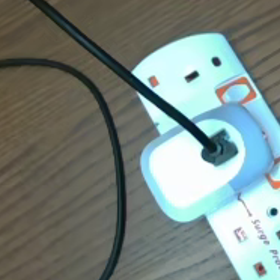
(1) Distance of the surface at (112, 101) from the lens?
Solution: 34.4 centimetres.
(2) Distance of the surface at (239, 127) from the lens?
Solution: 25.5 centimetres.
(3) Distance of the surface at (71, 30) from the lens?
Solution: 21.4 centimetres.
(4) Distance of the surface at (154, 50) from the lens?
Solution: 34.1 centimetres.
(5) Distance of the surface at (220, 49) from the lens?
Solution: 30.3 centimetres.
